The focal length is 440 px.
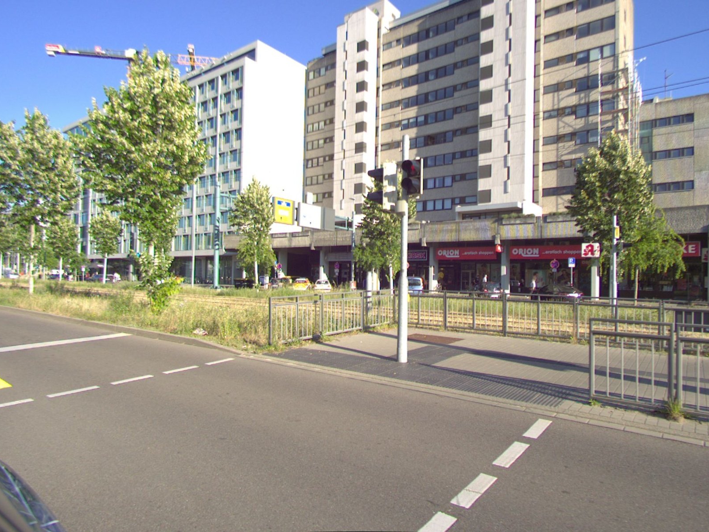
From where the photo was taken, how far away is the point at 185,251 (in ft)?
230

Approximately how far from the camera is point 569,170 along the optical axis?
46.1m

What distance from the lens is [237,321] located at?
32.6 ft

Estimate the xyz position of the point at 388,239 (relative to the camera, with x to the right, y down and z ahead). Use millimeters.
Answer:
(1782, -1315, 22668)

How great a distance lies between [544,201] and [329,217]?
24.6 meters

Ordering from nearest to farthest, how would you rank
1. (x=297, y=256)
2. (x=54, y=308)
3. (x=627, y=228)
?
(x=54, y=308) < (x=627, y=228) < (x=297, y=256)

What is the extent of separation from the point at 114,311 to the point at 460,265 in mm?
39248

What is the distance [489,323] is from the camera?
13940 millimetres

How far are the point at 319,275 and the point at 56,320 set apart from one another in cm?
3942

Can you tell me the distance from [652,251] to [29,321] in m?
30.0

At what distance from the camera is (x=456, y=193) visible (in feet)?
177

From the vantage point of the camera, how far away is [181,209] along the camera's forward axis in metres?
13.4

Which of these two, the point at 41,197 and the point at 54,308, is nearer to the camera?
the point at 54,308

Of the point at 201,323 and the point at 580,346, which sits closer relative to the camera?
the point at 580,346

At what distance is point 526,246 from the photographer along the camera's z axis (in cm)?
4289

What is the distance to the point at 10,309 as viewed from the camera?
15.6 m

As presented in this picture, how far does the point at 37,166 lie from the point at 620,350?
21.4 m

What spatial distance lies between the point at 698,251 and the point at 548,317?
22250 millimetres

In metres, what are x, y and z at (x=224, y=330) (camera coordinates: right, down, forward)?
(-2.64, 1.28, 9.10)

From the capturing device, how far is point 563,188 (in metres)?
46.5

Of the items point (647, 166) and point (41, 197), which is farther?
point (41, 197)

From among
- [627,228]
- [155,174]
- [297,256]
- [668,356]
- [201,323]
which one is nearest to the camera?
[668,356]

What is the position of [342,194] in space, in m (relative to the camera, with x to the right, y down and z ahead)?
(-1.60, -9.79, 62.21)
